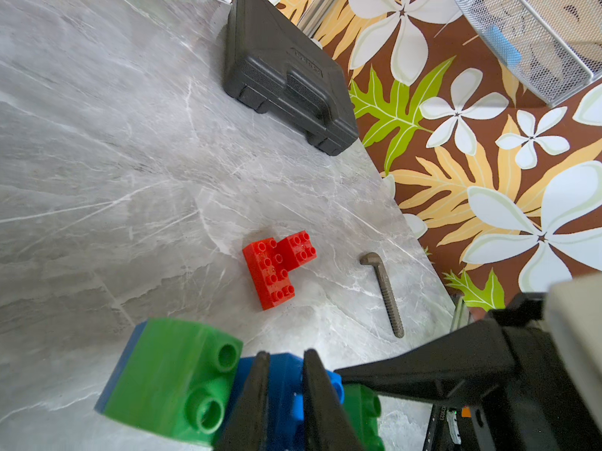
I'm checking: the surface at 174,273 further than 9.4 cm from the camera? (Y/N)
Y

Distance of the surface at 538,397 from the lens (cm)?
About 10.0 cm

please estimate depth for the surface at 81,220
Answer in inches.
About 7.0 in

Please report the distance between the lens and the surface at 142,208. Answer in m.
About 0.211 m

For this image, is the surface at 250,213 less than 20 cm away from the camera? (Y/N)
N

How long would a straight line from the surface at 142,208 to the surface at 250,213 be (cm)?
About 11.3 cm

